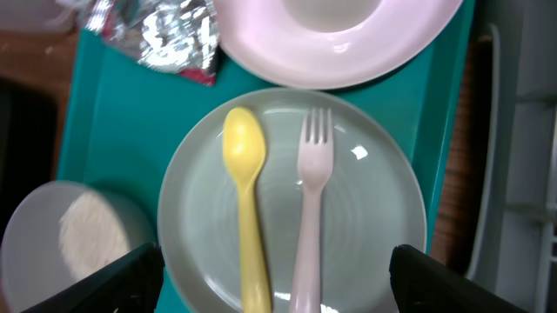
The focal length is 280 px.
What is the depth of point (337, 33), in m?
0.208
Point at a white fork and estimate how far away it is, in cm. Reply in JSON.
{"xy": [316, 153], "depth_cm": 20.7}
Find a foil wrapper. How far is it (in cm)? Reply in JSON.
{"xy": [163, 31], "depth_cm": 20.2}
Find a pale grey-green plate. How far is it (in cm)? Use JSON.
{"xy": [374, 213], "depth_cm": 19.6}
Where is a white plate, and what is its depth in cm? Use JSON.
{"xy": [310, 43], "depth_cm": 21.2}
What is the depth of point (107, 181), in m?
0.254
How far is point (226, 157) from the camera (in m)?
0.208
